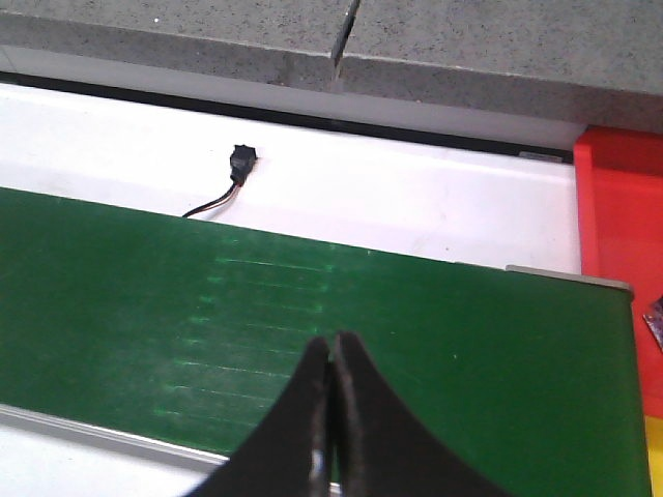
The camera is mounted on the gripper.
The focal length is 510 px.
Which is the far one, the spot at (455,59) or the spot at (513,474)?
the spot at (455,59)
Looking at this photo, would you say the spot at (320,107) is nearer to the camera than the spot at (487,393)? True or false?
false
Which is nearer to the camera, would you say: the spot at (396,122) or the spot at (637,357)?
the spot at (637,357)
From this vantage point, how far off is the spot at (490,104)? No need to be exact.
17 inches
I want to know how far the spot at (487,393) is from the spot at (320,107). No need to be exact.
12 inches
